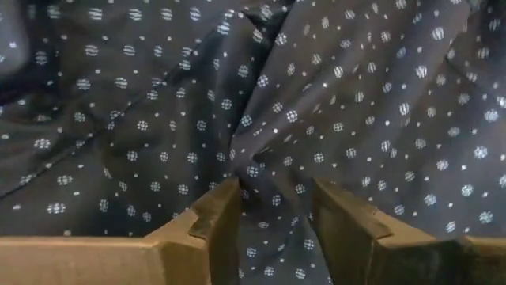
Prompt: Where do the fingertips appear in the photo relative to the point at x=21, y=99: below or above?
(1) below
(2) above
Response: 1

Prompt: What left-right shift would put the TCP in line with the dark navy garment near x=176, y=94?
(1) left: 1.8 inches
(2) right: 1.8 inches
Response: 1

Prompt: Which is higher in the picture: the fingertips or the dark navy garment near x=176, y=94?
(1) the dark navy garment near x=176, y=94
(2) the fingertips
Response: 1

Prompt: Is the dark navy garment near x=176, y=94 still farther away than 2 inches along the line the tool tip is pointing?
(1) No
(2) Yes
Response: 1

